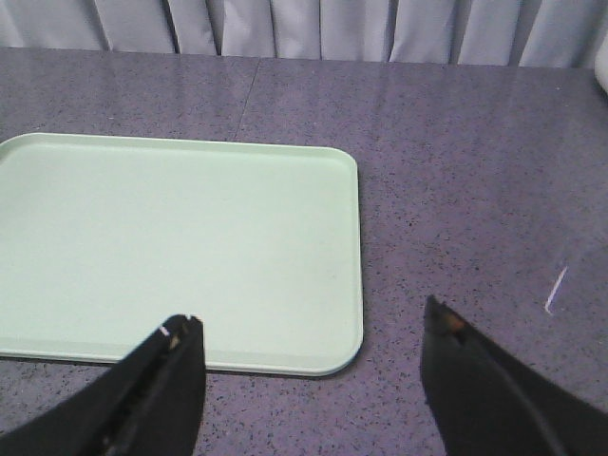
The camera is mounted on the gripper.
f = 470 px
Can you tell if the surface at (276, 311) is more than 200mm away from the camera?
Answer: Yes.
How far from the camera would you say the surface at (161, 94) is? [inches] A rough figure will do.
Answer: Roughly 24in.
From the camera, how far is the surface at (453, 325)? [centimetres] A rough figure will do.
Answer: Roughly 10cm.
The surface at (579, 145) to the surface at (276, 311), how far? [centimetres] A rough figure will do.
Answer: Roughly 40cm.
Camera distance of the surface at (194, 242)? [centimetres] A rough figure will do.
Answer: Roughly 41cm.
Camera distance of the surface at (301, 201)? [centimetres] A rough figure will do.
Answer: Roughly 45cm.
